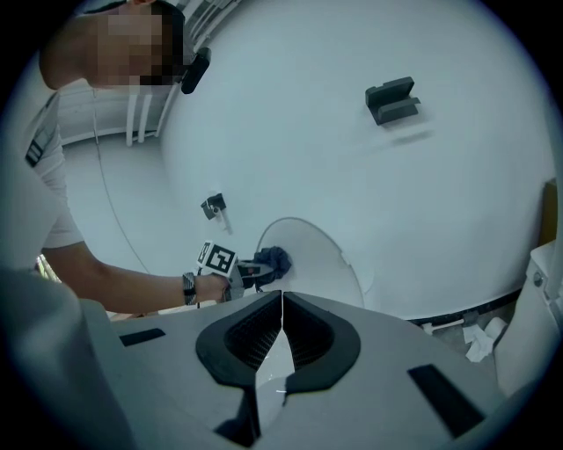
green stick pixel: not in frame
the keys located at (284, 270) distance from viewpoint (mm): not in the image
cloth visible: yes
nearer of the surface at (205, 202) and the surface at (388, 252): surface at (388, 252)
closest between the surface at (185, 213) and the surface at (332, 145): surface at (332, 145)
